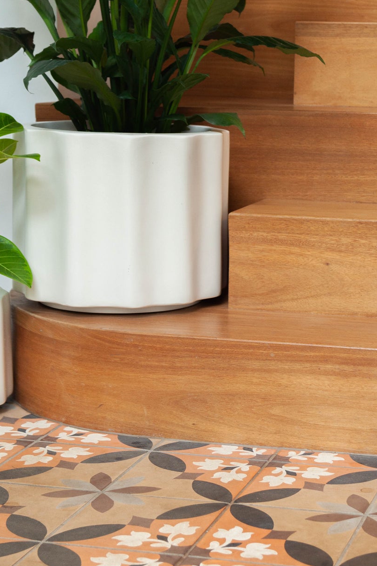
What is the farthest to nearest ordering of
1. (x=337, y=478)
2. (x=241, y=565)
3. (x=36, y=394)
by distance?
1. (x=36, y=394)
2. (x=337, y=478)
3. (x=241, y=565)

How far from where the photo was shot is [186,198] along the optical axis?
1858mm

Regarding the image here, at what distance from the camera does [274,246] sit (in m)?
1.89

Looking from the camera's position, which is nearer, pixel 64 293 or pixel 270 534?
pixel 270 534

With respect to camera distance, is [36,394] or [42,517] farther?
[36,394]

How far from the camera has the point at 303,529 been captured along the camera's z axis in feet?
4.86

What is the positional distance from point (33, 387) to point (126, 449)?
0.27 m

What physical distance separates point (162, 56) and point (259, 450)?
710 millimetres

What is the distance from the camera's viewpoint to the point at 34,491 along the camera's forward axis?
1.61 m

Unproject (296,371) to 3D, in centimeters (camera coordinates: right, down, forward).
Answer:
(18, 14, 175)

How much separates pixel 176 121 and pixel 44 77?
10.3 inches

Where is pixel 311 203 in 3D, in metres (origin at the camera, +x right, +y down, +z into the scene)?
(0.24, -0.15, 2.05)

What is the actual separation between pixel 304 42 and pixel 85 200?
68cm

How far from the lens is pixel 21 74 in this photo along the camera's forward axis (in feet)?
7.46

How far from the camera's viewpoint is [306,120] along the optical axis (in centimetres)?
206

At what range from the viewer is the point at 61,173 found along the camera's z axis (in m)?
1.83

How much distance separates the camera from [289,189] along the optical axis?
6.88 feet

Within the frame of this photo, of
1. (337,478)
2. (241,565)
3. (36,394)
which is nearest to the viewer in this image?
(241,565)

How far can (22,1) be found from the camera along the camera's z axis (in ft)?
7.31

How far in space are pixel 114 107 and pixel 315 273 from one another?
460 millimetres

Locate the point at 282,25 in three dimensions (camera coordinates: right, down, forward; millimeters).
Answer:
(208, -566, 2299)

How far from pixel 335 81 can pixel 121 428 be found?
0.87 m

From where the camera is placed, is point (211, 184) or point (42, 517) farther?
point (211, 184)
